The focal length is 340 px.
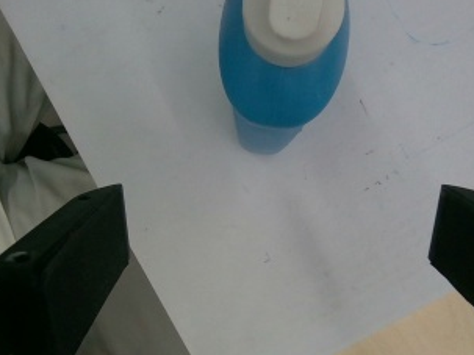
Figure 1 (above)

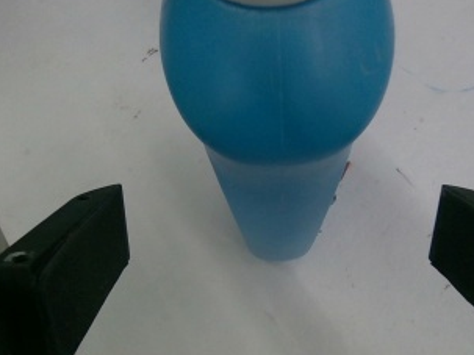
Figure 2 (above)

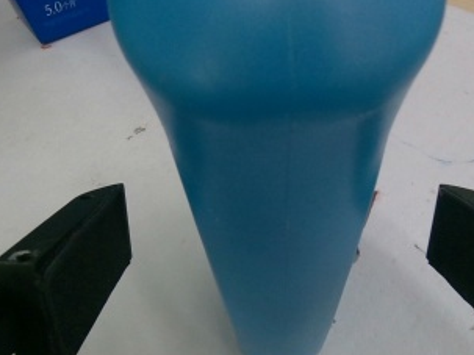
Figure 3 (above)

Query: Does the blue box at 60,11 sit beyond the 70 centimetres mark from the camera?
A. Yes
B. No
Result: B.
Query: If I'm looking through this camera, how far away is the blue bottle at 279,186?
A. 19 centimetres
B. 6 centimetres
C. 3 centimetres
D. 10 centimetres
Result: B.
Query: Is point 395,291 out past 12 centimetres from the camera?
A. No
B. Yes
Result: B.
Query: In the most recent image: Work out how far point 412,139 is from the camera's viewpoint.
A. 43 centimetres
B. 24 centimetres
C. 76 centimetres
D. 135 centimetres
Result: B.
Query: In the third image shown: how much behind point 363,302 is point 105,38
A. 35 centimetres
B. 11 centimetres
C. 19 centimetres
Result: C.
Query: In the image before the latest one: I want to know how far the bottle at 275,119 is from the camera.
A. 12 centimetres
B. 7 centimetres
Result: B.
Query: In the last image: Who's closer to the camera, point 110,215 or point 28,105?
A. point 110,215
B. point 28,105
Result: A.
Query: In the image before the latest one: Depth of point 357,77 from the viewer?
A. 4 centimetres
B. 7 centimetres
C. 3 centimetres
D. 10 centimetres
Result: B.
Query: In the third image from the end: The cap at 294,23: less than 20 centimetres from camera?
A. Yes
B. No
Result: A.
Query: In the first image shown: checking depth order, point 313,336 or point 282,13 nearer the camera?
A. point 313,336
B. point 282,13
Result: B.
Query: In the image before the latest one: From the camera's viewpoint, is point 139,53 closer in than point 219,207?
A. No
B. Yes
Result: A.
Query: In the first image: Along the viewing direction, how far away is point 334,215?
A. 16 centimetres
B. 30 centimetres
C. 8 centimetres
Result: B.
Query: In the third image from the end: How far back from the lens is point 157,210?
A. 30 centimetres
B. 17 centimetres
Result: A.
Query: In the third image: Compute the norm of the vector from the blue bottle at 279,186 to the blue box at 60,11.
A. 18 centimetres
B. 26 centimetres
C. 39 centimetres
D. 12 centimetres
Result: C.
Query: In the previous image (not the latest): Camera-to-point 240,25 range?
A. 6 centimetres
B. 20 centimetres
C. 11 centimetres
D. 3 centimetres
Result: A.
